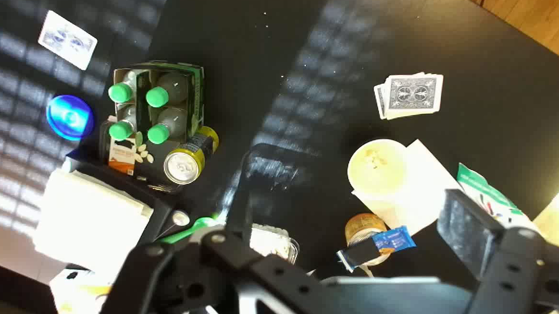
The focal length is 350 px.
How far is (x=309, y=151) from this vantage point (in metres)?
0.68

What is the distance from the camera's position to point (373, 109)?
64.5 cm

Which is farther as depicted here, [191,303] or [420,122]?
[420,122]

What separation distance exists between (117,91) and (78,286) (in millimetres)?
479

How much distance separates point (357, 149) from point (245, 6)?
1.062ft

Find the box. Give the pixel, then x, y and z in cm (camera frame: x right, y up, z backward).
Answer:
[198, 93], at (-14.0, 11.0, -61.1)

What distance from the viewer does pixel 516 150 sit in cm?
65.4

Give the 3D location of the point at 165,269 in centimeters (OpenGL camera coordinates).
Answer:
(-3.2, -3.2, -10.0)

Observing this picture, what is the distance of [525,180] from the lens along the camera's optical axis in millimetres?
674

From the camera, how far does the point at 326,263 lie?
30.48 inches

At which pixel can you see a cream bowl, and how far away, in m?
[377,164], 0.670 m

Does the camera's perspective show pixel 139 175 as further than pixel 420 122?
Yes

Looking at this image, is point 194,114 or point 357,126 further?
point 357,126

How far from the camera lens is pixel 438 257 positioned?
0.75 m

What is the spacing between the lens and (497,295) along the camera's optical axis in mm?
79

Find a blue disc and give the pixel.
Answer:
(69, 117)

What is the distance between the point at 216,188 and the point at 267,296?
2.136ft

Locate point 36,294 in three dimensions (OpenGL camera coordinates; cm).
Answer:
(-94.5, -53.6, -137.4)

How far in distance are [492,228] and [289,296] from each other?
8.6 centimetres

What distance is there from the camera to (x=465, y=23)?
1.914ft
